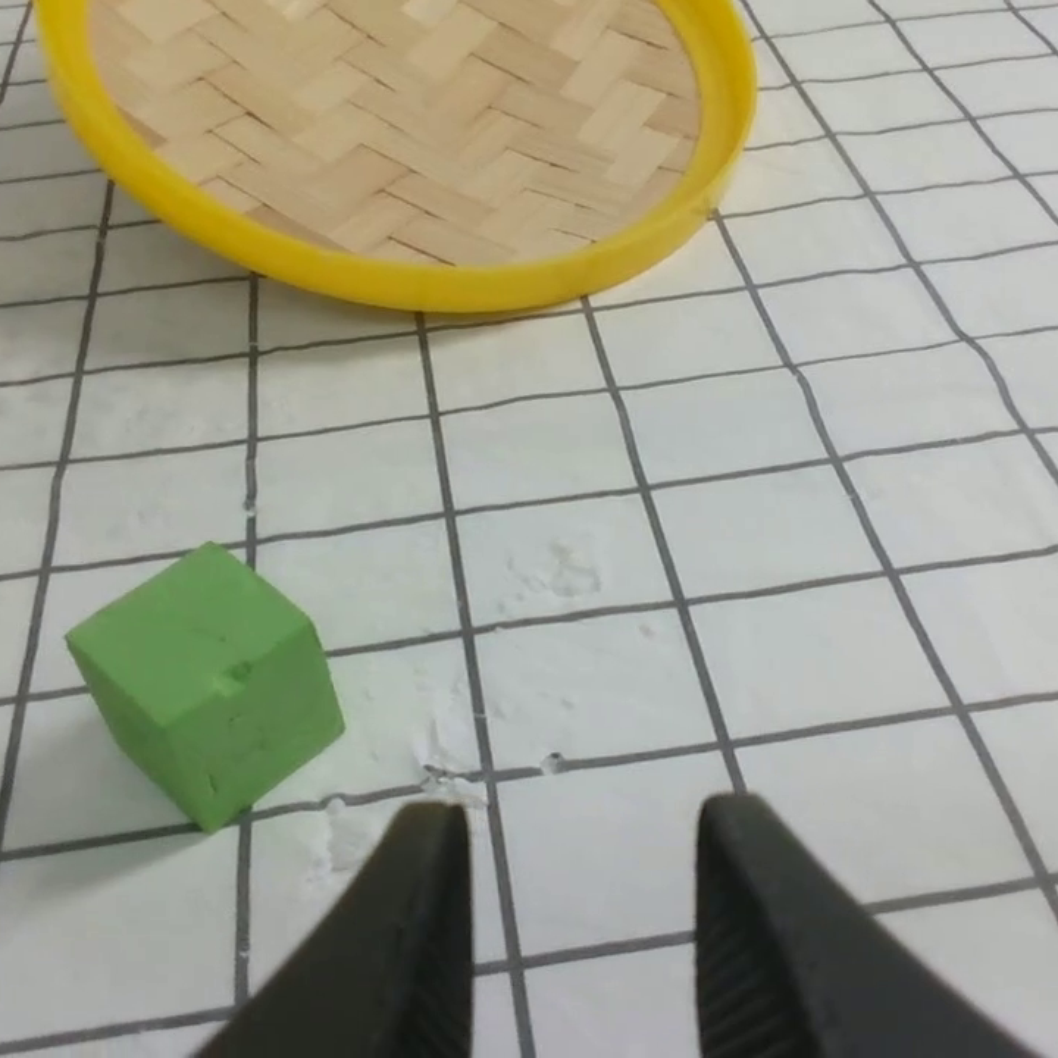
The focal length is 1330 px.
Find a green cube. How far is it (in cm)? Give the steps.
Location: (200, 659)
Edge pixels: (142, 585), (285, 778)
Span in pixels = √((285 − 142)² + (778 − 585)²) = 240 px
Real span ≈ 4.7 cm
Distance from the camera = focal length × real span ÷ span in pixels = 1330 × 4.7 ÷ 240 = 26.0 cm
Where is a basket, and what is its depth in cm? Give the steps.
Location: (443, 156)
Edge pixels: (96, 155), (736, 155)
Span in pixels = 736 − 96 = 640 px
Real span ≈ 19.0 cm
Distance from the camera = focal length × real span ÷ span in pixels = 1330 × 19.0 ÷ 640 = 39.5 cm
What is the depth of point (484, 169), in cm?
41.5
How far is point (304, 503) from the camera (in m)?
0.33
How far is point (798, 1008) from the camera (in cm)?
8.1
